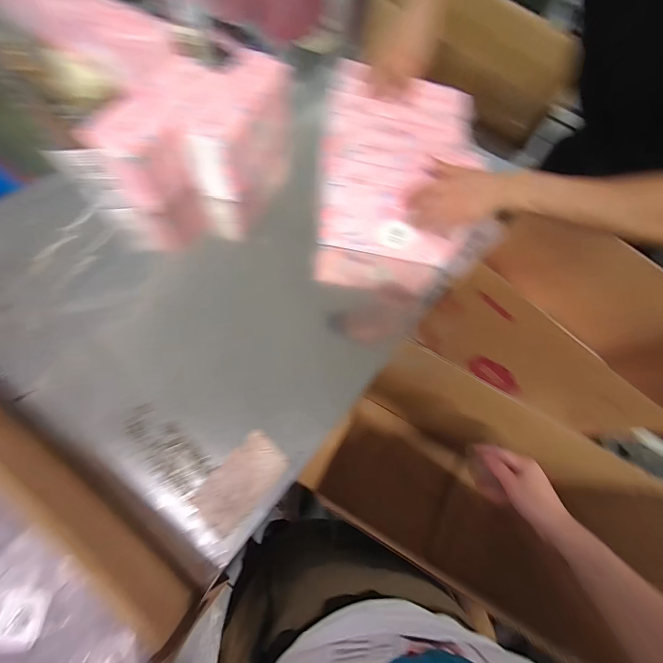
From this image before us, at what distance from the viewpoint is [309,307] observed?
1.085 m

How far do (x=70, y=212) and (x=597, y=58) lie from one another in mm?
1040

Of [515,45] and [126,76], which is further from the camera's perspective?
[515,45]

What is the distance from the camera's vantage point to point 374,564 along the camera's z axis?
400 millimetres

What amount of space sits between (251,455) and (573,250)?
83.1cm

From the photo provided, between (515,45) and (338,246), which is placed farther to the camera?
(515,45)

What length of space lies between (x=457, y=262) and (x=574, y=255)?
0.358 m

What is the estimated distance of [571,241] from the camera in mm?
721

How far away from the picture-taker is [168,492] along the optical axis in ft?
1.384

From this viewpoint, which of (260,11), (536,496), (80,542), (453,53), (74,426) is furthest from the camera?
(260,11)

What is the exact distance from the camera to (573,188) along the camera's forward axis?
40.7 cm

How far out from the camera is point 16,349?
467 millimetres

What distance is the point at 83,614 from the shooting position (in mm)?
409

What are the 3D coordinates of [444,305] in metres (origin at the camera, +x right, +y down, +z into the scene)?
(0.273, -0.062, 0.751)

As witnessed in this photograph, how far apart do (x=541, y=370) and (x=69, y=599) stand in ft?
2.928

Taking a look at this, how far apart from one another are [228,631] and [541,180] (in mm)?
761

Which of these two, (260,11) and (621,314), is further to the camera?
(260,11)

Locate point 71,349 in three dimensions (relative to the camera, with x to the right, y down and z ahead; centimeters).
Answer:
(-41.4, 2.9, 49.4)

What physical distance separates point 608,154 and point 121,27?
88.5cm

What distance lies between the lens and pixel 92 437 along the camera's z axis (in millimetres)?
458

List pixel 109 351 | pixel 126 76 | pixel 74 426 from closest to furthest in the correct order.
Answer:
pixel 74 426
pixel 109 351
pixel 126 76

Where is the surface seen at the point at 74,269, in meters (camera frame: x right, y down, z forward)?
(-0.423, -0.102, 0.511)

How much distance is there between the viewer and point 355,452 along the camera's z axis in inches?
30.46
